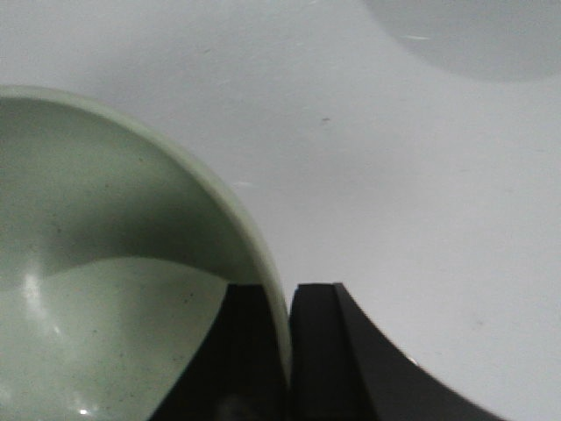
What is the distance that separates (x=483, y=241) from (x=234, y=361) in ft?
0.675

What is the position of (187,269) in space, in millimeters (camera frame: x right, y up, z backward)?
(-34, -26, -162)

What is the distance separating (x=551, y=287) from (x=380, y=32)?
0.174m

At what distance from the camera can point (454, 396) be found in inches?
2.75

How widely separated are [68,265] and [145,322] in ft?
0.119

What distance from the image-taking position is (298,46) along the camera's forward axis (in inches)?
10.22

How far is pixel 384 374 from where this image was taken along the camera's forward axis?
0.248 ft

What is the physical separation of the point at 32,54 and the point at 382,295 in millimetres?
259

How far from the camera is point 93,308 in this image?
16.2cm

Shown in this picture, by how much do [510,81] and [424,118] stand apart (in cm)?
5.3

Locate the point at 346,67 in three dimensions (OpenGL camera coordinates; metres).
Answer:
(0.041, 0.079, -0.257)

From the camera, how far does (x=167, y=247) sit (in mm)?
162

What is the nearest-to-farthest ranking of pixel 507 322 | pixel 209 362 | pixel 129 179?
1. pixel 209 362
2. pixel 129 179
3. pixel 507 322

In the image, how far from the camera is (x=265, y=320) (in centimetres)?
9.5

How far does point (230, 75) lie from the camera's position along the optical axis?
26.2cm

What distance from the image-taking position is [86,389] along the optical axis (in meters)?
0.156

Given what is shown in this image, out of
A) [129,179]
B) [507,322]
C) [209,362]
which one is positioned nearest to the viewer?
[209,362]

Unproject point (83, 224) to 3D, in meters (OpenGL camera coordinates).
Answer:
(-0.071, -0.009, -0.160)

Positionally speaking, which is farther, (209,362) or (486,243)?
(486,243)

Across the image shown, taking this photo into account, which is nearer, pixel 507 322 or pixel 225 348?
pixel 225 348

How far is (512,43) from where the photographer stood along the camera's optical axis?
0.251 meters

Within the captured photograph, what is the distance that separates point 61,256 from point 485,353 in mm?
221
